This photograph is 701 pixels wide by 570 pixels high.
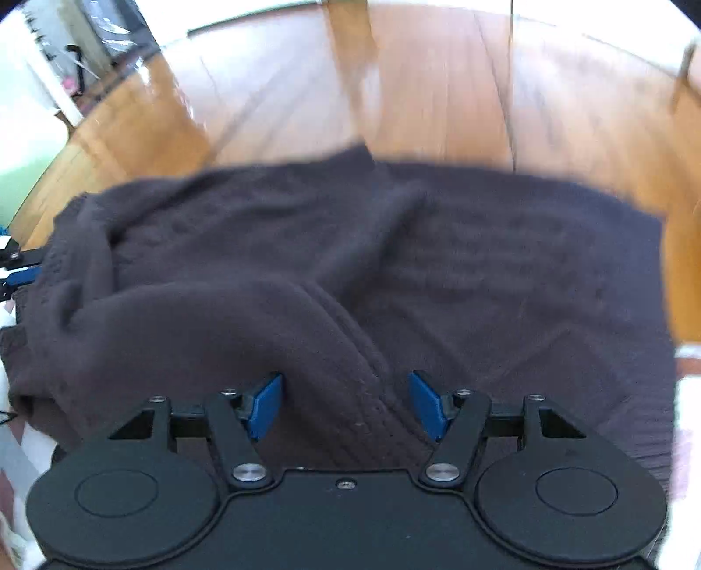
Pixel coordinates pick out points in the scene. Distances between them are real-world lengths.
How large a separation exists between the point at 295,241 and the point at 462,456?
0.191m

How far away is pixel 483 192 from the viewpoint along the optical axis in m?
0.229

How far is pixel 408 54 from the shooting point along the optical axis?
1.373ft

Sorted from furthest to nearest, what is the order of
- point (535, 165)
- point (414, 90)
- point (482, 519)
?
point (414, 90)
point (535, 165)
point (482, 519)

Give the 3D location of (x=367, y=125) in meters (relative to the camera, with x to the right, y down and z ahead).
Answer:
(0.024, -0.196, 0.317)

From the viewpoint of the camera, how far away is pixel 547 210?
21.2 centimetres

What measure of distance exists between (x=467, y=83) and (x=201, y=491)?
1.592 ft

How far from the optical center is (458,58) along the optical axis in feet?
1.285

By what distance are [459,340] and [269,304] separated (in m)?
0.109

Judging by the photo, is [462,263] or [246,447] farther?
[462,263]

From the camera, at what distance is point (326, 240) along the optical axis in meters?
0.221

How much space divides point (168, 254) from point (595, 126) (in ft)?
1.627

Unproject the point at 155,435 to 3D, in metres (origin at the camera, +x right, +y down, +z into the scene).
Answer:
(-0.046, 0.032, 0.065)

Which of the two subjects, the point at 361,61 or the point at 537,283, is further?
the point at 361,61

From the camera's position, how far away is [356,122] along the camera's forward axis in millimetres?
324

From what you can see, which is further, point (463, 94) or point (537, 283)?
point (463, 94)

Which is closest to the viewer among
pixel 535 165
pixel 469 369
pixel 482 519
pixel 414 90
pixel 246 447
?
pixel 482 519

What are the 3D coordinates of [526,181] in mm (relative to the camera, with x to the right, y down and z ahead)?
(152, -105, 229)

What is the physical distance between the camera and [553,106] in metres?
0.300

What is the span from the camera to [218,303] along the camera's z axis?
14.8 centimetres

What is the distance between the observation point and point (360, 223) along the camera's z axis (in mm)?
219

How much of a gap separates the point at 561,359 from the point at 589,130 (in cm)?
31.5

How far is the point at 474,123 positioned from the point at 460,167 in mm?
108
